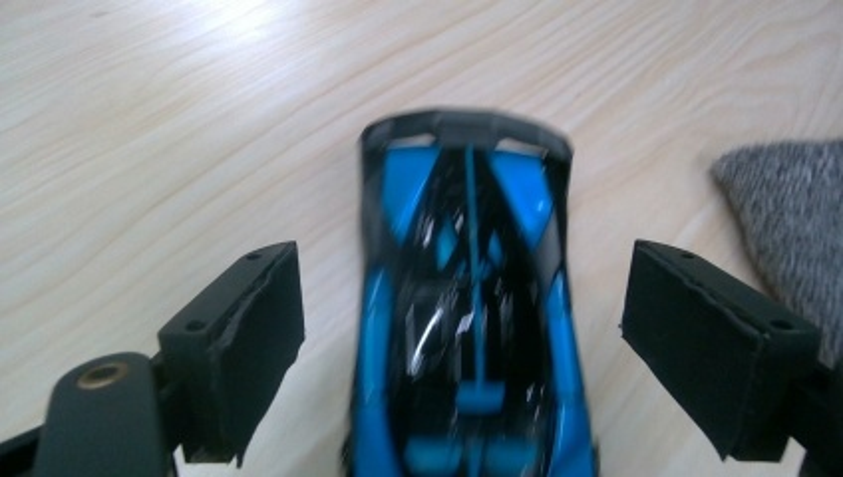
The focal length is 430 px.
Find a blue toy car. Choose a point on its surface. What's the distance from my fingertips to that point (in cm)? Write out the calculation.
Where the fingertips would meet: pixel (458, 267), depth ~ 11.4 cm
Blue toy car: pixel (470, 408), depth ~ 11.0 cm
Ahead = object depth - fingertip depth = 11.0 - 11.4 = -0.4 cm
Right of the fingertips ~ 0.3 cm
Down from the fingertips ~ 3.6 cm
Total distance = sqrt(ahead**2 + right**2 + down**2) = sqrt((-0.4)**2 + 0.3**2 + 3.6**2) = 3.6 cm
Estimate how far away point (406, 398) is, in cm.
11.2
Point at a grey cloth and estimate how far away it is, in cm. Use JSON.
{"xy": [780, 179], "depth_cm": 16.1}
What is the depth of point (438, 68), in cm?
19.5
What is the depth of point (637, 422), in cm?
13.9
